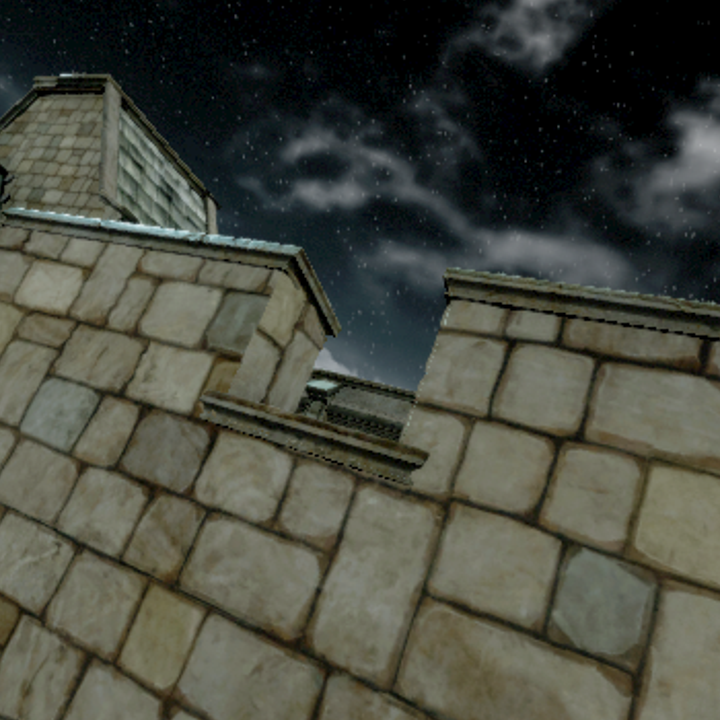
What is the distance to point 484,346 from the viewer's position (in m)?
2.75

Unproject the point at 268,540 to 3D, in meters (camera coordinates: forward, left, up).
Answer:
(2.73, 0.38, -0.74)

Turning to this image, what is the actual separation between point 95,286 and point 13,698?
6.87 feet

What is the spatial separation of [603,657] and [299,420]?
1443 mm

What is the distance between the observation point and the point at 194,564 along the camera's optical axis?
9.11ft

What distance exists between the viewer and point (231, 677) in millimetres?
2531

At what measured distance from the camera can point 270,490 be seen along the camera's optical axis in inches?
110

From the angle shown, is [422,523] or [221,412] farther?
[221,412]

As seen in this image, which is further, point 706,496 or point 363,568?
point 363,568

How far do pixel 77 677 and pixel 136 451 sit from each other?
3.20 feet

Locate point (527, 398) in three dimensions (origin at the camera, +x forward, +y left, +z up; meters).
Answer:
(2.59, -0.65, -0.15)

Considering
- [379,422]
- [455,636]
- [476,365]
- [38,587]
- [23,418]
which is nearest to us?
[455,636]

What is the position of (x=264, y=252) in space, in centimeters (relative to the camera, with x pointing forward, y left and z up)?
(337, 50, 56)

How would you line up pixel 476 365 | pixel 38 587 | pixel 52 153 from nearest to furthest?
1. pixel 476 365
2. pixel 38 587
3. pixel 52 153

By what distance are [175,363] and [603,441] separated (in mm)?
2030

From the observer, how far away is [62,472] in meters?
3.25

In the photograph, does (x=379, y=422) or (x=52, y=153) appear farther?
(x=379, y=422)

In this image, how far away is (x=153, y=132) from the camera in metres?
15.6

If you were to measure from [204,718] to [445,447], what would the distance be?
4.50 ft

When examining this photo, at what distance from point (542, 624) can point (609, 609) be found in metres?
0.22

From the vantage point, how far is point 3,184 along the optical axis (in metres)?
14.2

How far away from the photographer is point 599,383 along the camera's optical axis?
2.51 meters

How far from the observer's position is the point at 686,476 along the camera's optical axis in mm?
2287
